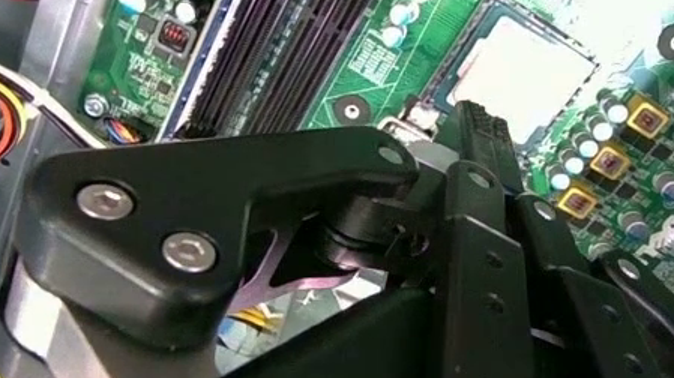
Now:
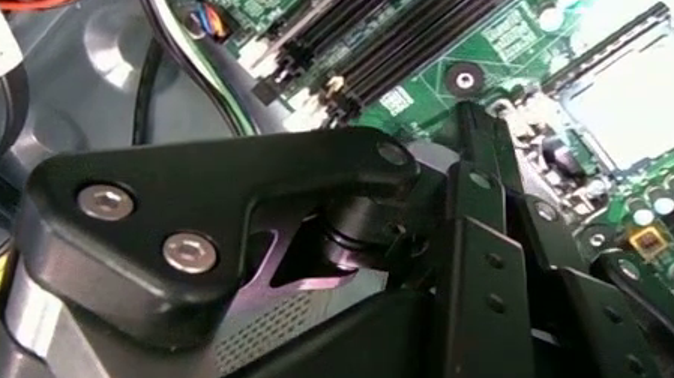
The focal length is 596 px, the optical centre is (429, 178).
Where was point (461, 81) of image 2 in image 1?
[349, 113]
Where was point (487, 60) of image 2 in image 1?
[363, 88]
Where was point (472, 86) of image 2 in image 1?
[359, 114]
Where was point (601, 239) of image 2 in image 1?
hidden
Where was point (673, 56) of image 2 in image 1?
[520, 30]
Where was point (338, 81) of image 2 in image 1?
hidden
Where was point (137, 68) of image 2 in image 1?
hidden
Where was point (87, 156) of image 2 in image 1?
on the gripper
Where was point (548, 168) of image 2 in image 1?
hidden
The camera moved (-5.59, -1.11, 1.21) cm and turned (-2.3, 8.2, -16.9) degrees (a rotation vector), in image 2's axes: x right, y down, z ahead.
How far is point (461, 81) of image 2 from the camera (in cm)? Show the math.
In image 1: (349, 113)
Lens distortion: small
Corrected for the turn = (349, 113) rotated by (2.3, -8.2, 16.9) degrees = (287, 53)
Disparity in x = 287 - 461 = -174 px
Pixels from centre = 287 - 429 = -142 px
Depth = (focal length * move right - pixels from centre * move ahead) / disparity = (596 * (-5.59) - (-142) * 1.21) / (-174) = (-3331.64 - (-171.82)) / (-174) = -3159.82 / (-174) = 18.2 cm
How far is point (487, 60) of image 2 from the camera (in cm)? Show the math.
In image 1: (363, 88)
Lens distortion: small
Corrected for the turn = (363, 88) rotated by (2.3, -8.2, 16.9) degrees = (309, 33)
Disparity in x = 309 - 487 = -178 px
Pixels from centre = 309 - 429 = -120 px
Depth = (focal length * move right - pixels from centre * move ahead) / disparity = (596 * (-5.59) - (-120) * 1.21) / (-178) = (-3331.64 - (-145.2)) / (-178) = -3186.44 / (-178) = 17.9 cm
